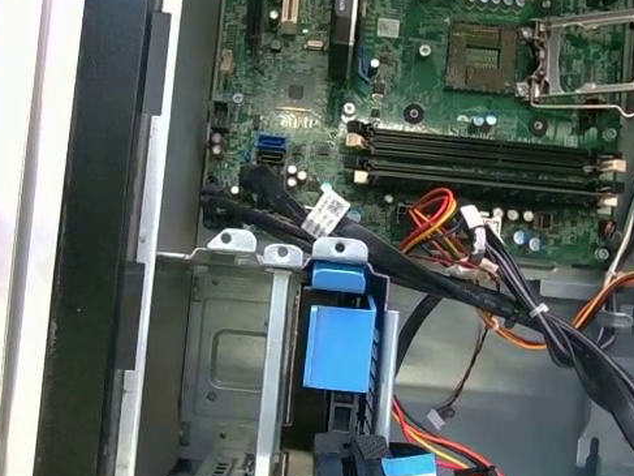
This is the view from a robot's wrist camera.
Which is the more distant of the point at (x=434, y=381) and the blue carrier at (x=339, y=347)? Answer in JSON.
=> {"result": "point at (x=434, y=381)"}
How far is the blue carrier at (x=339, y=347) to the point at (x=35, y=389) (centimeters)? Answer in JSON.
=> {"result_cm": 24.7}
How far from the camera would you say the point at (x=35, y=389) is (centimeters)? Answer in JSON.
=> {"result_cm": 31.6}
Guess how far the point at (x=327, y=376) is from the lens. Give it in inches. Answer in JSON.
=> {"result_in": 6.4}
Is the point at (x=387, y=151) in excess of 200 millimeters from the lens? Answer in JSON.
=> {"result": true}
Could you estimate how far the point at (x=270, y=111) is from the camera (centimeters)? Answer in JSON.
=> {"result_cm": 31.1}
